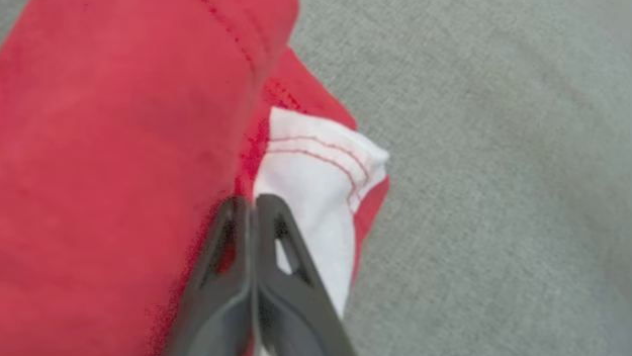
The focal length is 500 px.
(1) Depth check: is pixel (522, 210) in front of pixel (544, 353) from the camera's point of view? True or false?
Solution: false
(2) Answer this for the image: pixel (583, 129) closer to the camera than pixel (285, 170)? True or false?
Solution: false
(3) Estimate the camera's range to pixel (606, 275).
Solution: 19 cm
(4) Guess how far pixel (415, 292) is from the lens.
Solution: 15 cm
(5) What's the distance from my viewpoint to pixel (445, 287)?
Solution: 16 cm
